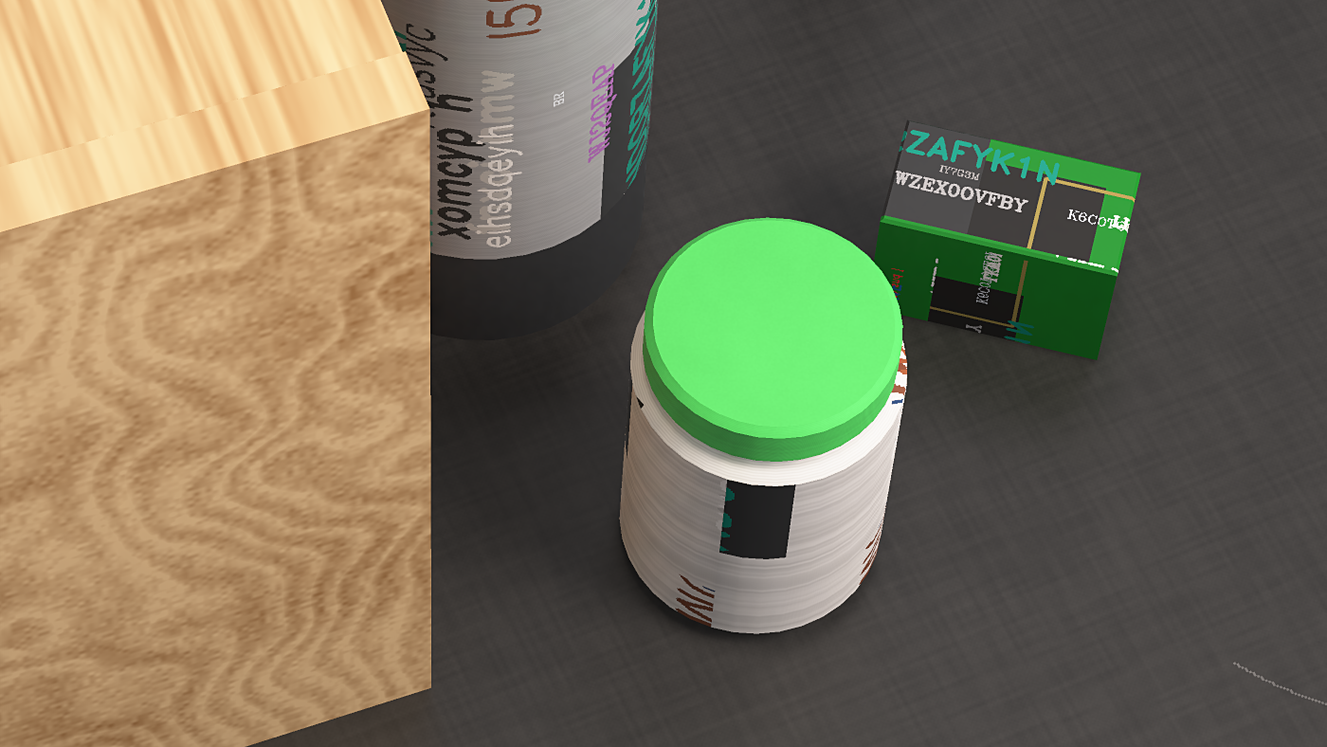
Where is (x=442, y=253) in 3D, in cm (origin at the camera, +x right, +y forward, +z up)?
(-5.7, 116.5, 3.1)

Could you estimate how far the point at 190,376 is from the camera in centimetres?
97.8

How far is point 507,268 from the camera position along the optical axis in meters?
1.171

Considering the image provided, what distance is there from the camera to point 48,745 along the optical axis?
1.097 m

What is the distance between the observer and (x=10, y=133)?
0.918 metres

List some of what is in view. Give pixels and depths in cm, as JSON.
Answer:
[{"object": "box", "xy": [1004, 238], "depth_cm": 117.2}]

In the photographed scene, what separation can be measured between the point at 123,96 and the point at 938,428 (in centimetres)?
33.1

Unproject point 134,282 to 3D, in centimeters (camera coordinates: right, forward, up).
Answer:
(-10.9, 93.9, 1.9)

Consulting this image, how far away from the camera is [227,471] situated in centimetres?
101.8

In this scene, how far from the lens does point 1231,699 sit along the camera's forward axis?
3.788 ft

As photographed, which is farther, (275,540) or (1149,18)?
(1149,18)

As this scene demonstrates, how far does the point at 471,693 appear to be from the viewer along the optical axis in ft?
3.761

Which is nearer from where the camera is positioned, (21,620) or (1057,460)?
(21,620)

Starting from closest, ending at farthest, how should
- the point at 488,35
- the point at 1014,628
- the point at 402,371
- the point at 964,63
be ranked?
the point at 402,371 < the point at 488,35 < the point at 1014,628 < the point at 964,63

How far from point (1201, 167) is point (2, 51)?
16.47 inches

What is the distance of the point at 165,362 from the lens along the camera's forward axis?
97.0 cm

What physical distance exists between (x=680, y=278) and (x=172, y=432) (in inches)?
5.98

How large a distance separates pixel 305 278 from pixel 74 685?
161mm
